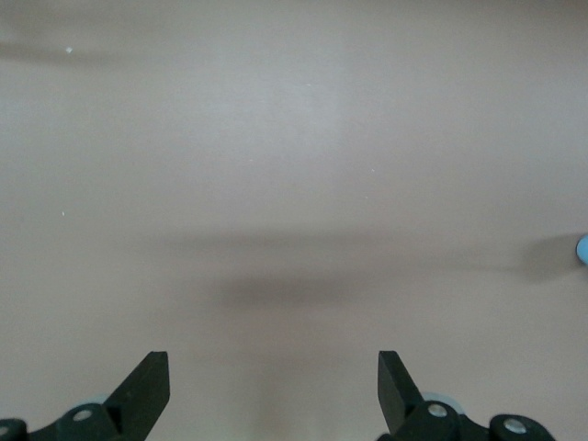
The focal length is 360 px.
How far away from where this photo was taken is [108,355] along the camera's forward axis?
0.618 m

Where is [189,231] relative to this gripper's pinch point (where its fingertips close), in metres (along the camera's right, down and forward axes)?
(-0.163, -0.050, 0.413)

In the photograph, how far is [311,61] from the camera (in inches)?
20.77

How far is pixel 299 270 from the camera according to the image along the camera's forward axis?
0.599 metres

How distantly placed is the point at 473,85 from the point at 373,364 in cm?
49.4

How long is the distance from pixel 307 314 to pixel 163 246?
10.48 inches

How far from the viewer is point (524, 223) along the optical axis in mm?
596

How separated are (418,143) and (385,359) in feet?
1.584

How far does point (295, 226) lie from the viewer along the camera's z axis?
0.582m

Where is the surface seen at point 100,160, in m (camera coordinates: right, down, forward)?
(-0.303, -0.099, 0.547)

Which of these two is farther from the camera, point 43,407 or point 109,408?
point 43,407

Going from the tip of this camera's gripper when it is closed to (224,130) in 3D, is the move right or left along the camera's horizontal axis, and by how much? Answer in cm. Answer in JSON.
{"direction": "left", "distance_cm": 10.0}

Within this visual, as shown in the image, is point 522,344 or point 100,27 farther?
point 522,344

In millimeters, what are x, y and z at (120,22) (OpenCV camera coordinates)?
(-253, -290, 506)

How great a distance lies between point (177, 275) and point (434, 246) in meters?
0.432

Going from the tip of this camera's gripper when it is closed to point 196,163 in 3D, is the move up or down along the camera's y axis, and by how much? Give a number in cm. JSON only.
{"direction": "up", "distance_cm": 15.8}

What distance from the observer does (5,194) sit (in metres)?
0.552

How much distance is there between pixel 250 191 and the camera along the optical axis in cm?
56.7

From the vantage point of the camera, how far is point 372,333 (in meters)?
0.628

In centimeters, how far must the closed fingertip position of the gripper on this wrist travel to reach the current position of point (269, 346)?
48.8

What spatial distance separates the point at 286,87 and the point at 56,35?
0.336 meters

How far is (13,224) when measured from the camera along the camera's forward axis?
56.3 cm

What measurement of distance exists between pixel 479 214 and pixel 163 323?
565 mm

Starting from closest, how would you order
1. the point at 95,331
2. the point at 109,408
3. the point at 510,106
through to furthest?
the point at 109,408
the point at 510,106
the point at 95,331

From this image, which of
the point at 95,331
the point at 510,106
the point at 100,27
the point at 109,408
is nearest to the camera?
the point at 109,408

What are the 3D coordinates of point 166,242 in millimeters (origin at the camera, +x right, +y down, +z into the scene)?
(-212, 29, 579)
